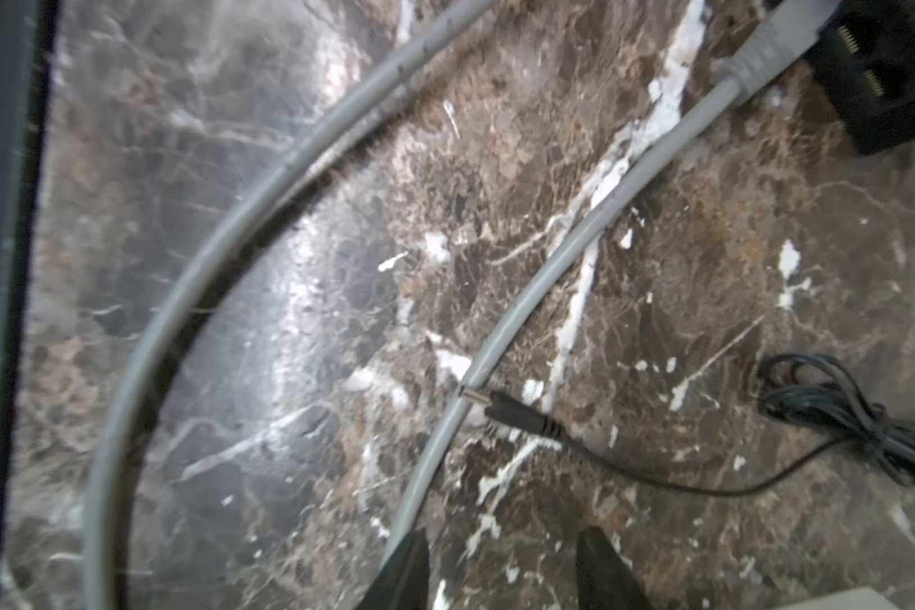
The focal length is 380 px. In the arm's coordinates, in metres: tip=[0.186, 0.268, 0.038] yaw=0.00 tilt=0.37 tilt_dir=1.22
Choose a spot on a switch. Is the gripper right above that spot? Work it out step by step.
Switch: at (898, 71)
Going straight down, the gripper lands at: (487, 485)
Offset right in the image: about 0.111 m
Offset up in the image: about 0.117 m
Image right, in the arm's axes = (cos(yaw), sin(yaw)) = (cos(0.00), sin(0.00)) = (1.000, 0.000)
Image up, in the arm's axes = (-sin(yaw), cos(yaw)) = (0.000, 1.000)
Move = offset right * image right + offset up * image up = 0.111 * (1.000, 0.000) + 0.117 * (0.000, 1.000) = (0.111, 0.117) m
Goal = tip + move = (0.186, 0.268) + (0.111, 0.117) = (0.297, 0.385) m
Length of the move = sqrt(0.111^2 + 0.117^2) = 0.161 m
Lined up (within 0.02 m)? 0.161 >= 0.02, so no
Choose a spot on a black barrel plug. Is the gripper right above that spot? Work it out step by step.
Black barrel plug: at (515, 412)
Going straight down, the gripper lands at: (487, 485)
Offset right in the image: about 0.009 m
Offset up in the image: about 0.024 m
Image right, in the arm's axes = (cos(yaw), sin(yaw)) = (cos(0.00), sin(0.00)) = (1.000, 0.000)
Image up, in the arm's axes = (-sin(yaw), cos(yaw)) = (0.000, 1.000)
Move = offset right * image right + offset up * image up = 0.009 * (1.000, 0.000) + 0.024 * (0.000, 1.000) = (0.009, 0.024) m
Goal = tip + move = (0.186, 0.268) + (0.009, 0.024) = (0.195, 0.292) m
Length of the move = sqrt(0.009^2 + 0.024^2) = 0.026 m
Lined up (within 0.02 m)? 0.026 >= 0.02, so no
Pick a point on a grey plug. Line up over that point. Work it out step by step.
Grey plug: at (766, 49)
Going straight down, the gripper lands at: (487, 485)
Offset right in the image: about 0.073 m
Offset up in the image: about 0.120 m
Image right, in the arm's axes = (cos(yaw), sin(yaw)) = (cos(0.00), sin(0.00)) = (1.000, 0.000)
Image up, in the arm's axes = (-sin(yaw), cos(yaw)) = (0.000, 1.000)
Move = offset right * image right + offset up * image up = 0.073 * (1.000, 0.000) + 0.120 * (0.000, 1.000) = (0.073, 0.120) m
Goal = tip + move = (0.186, 0.268) + (0.073, 0.120) = (0.259, 0.388) m
Length of the move = sqrt(0.073^2 + 0.120^2) = 0.140 m
Lined up before moving (within 0.02 m)? 0.140 >= 0.02, so no
